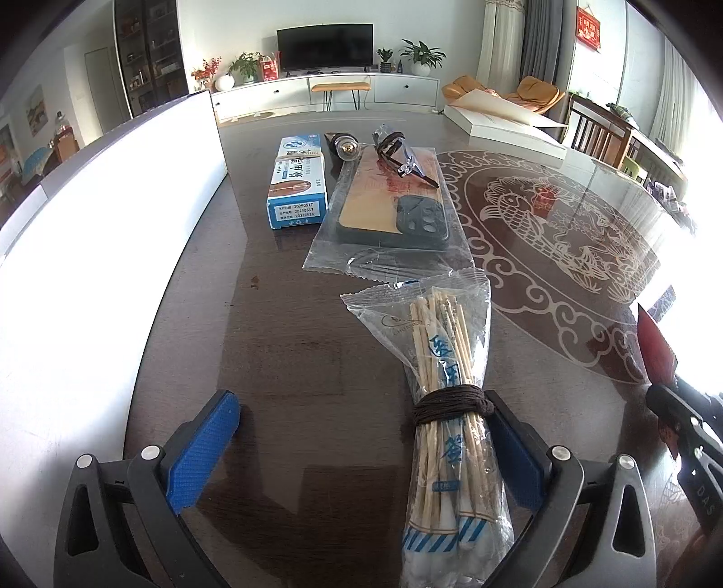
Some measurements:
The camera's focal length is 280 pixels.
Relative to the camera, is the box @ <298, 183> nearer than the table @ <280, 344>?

nope

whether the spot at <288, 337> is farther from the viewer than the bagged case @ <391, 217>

nope

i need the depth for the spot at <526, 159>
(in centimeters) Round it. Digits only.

30

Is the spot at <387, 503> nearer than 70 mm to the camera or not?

nope

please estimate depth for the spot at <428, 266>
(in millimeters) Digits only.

164

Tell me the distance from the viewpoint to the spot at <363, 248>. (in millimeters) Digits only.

173

